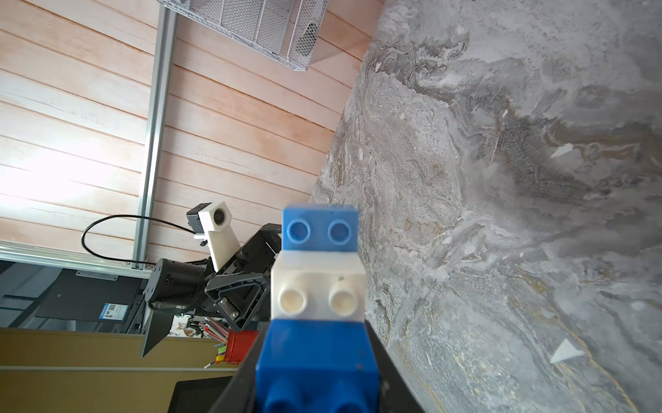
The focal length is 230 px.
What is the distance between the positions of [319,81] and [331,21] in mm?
126

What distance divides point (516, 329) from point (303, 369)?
198 millimetres

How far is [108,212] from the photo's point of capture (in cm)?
60.8

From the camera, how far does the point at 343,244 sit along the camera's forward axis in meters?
0.09

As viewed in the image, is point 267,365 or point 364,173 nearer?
point 267,365

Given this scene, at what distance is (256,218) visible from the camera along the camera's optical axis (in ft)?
2.38

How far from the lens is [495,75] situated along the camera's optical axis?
0.773ft

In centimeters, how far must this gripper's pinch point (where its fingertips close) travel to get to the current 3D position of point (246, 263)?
24.3

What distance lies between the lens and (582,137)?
165 millimetres

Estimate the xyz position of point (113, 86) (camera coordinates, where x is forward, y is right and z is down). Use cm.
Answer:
(51.7, -45.6, -24.6)

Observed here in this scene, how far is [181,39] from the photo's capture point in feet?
1.69

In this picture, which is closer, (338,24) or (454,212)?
(454,212)

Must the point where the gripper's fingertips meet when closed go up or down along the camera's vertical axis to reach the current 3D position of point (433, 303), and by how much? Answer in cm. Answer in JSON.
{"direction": "down", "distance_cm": 4.7}

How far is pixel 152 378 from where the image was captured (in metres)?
1.26

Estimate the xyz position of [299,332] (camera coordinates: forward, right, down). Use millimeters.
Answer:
(73, -6, 38)

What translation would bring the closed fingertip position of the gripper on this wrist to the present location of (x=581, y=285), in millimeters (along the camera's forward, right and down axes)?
(54, 170, -1)

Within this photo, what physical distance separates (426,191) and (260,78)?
19.45 inches

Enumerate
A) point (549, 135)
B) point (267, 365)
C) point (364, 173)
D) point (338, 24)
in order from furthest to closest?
1. point (338, 24)
2. point (364, 173)
3. point (549, 135)
4. point (267, 365)

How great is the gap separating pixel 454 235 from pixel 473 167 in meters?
0.07

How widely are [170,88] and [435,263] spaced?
2.112ft

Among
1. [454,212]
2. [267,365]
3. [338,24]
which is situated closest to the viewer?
[267,365]

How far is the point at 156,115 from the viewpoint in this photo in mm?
539

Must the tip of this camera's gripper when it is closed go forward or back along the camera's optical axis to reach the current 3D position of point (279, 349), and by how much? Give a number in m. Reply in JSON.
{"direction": "back", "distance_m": 0.029}

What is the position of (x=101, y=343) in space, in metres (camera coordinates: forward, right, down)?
(1.223, -1.145, 0.695)

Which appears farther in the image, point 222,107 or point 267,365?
point 222,107

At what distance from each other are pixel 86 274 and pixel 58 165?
0.33m

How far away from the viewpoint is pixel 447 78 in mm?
295
